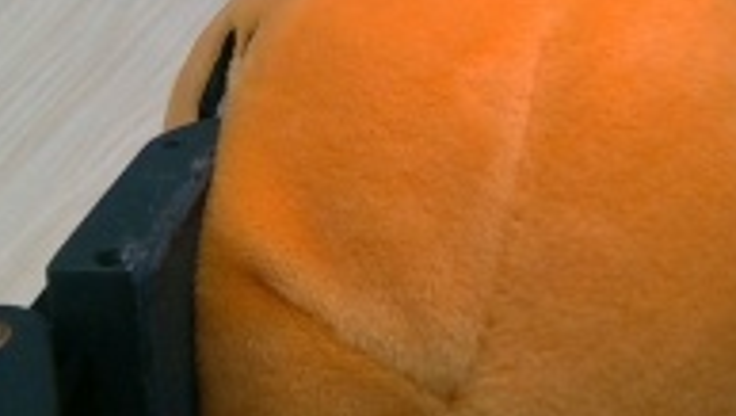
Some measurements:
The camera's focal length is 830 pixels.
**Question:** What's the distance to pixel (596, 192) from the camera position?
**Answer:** ~6.8 cm.

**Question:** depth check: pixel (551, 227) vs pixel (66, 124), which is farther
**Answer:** Pixel (66, 124).

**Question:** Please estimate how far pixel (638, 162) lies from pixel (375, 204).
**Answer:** ~2.3 cm.

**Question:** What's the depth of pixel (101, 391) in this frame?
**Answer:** ~7.3 cm.

